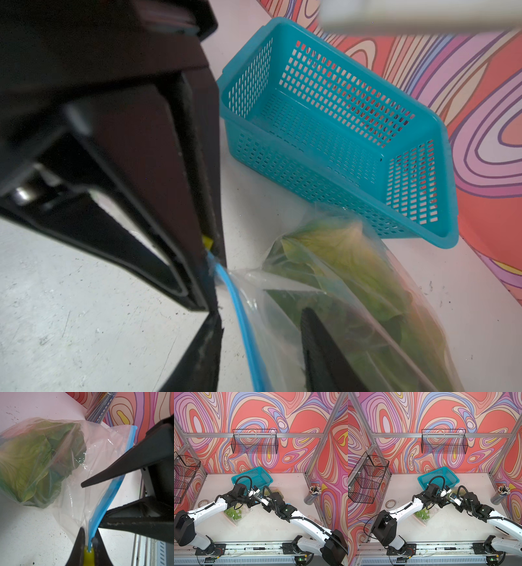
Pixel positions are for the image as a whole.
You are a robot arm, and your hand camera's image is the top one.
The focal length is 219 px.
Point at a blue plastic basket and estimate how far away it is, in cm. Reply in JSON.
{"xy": [330, 112], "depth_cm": 45.3}
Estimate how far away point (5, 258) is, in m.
0.219
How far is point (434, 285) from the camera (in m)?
0.373
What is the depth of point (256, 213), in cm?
32.7
